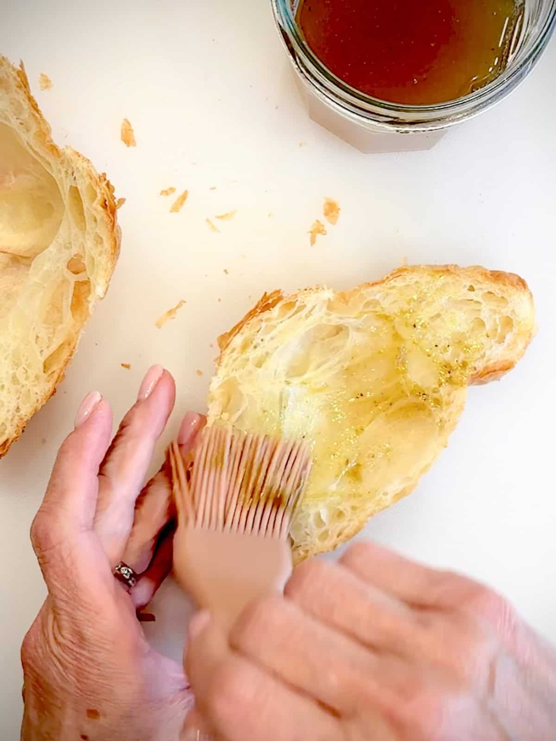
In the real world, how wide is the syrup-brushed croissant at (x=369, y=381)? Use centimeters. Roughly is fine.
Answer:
Roughly 7 cm
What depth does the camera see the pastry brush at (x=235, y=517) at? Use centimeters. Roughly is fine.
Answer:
Roughly 34 cm
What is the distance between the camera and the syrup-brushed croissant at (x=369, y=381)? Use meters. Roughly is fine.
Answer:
Roughly 0.38 m
